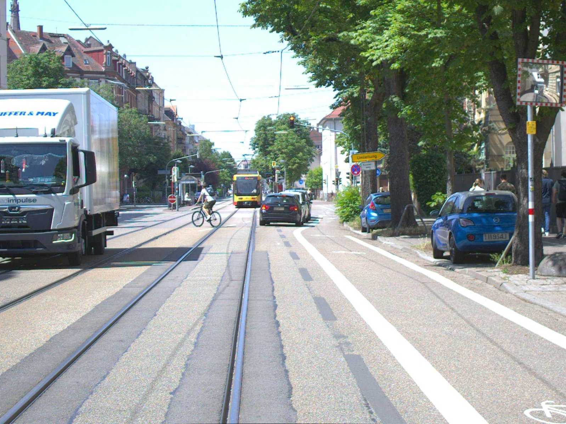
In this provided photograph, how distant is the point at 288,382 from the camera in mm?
9371

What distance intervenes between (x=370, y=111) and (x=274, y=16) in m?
17.8

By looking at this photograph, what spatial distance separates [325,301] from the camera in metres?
15.9

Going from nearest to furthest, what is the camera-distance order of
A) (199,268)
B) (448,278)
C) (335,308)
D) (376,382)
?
(376,382), (335,308), (448,278), (199,268)

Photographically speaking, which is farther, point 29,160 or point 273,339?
point 29,160

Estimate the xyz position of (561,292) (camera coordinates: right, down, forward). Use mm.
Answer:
(4016, 1157, 17550)

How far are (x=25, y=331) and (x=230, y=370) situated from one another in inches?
139

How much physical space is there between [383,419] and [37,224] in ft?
54.6

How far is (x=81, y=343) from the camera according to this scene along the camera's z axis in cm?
1161

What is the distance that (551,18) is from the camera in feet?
66.9

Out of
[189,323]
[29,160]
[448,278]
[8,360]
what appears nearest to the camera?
[8,360]

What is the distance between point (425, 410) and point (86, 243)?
637 inches

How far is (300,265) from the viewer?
75.5 feet

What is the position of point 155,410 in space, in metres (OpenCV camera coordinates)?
(-0.85, 1.32, 8.10)

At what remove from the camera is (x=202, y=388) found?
899 centimetres

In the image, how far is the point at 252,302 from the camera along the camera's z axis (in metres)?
15.9

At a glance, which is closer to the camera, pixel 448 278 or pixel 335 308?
pixel 335 308

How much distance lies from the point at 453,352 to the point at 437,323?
253 cm

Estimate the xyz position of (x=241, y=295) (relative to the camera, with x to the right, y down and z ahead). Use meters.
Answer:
(-0.56, 1.13, 16.46)

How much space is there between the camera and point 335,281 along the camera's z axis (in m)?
19.2

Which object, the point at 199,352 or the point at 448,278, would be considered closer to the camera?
the point at 199,352

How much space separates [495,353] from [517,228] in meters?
13.3

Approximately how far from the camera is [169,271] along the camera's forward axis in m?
21.4
